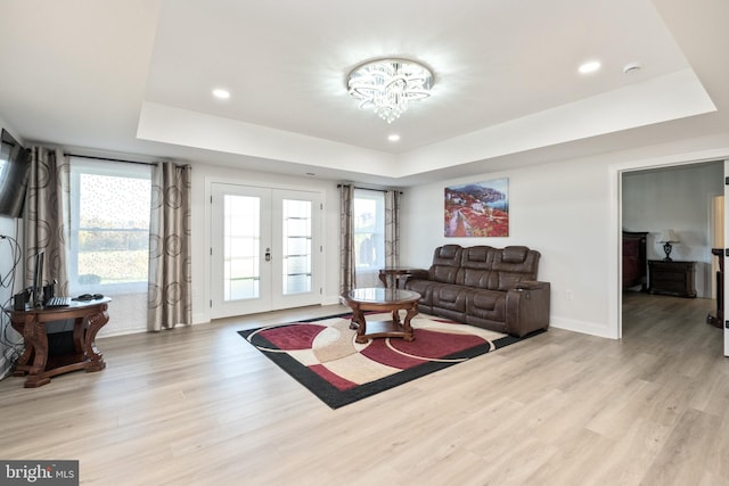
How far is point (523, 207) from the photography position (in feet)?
16.3

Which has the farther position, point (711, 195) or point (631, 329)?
point (711, 195)

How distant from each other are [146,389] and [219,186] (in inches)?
118

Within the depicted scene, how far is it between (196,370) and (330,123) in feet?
10.00

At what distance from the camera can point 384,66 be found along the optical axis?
2.67 metres

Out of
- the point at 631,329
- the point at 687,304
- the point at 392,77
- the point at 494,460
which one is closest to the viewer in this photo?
the point at 494,460

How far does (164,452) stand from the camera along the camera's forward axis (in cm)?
189

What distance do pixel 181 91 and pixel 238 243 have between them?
7.72ft

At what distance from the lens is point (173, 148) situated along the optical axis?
3.88 metres

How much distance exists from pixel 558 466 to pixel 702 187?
24.7 feet

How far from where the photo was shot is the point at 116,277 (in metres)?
4.21

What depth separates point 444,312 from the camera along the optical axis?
16.0ft

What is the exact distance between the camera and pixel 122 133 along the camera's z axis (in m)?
3.39

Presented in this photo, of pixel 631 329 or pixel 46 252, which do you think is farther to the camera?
pixel 631 329

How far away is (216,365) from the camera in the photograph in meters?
3.14

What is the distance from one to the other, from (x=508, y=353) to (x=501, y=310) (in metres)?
0.73

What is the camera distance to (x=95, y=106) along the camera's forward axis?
2.67 m

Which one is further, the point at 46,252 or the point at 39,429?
the point at 46,252

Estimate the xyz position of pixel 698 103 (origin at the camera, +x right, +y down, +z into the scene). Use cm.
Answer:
(276, -116, 278)

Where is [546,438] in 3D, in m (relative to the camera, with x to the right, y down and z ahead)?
(1.09, 1.17, 2.02)

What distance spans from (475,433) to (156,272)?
161 inches

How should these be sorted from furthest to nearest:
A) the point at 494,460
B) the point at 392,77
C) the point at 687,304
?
the point at 687,304
the point at 392,77
the point at 494,460

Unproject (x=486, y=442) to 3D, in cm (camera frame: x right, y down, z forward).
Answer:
(72, 118, 199)
